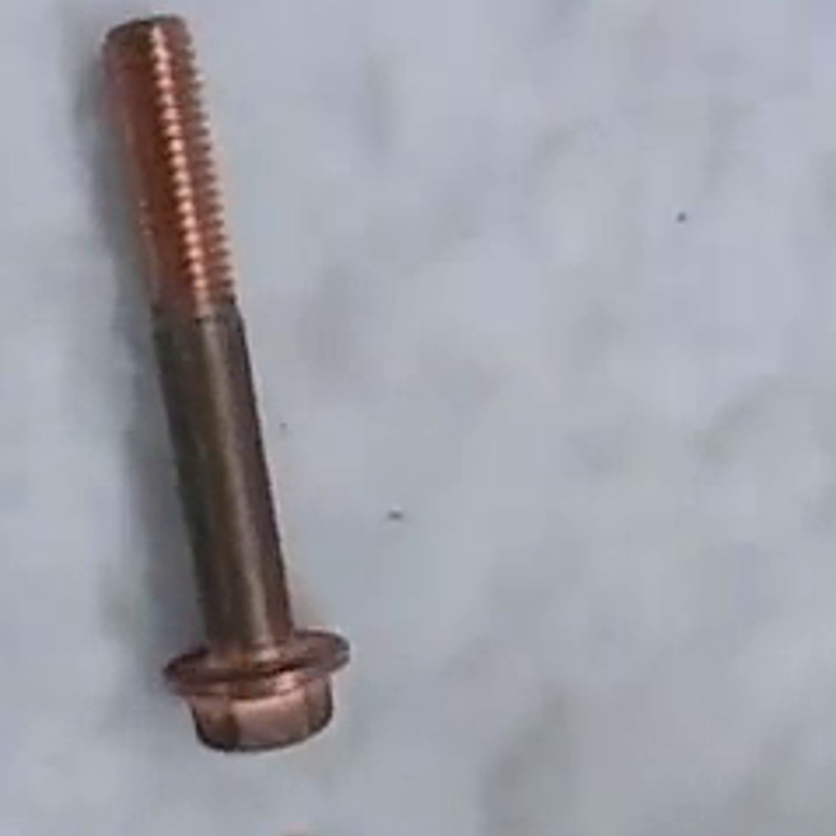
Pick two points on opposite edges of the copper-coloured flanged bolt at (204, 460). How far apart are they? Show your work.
Real span ~ 7.3 cm
Edges: (101, 61), (278, 745)
Span in pixels = sqrt((278 - 101)**2 + (745 - 61)**2) = 707 px
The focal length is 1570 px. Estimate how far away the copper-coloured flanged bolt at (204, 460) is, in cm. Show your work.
Depth = focal length * real span / span in pixels = 1570 * 7.3 / 707 = 16.2 cm
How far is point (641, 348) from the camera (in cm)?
17.2
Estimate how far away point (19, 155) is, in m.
0.165
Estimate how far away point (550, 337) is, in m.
0.171
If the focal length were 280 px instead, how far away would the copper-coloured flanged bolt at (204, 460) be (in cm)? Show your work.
Depth = focal length * real span / span in pixels = 280 * 7.3 / 707 = 2.9 cm
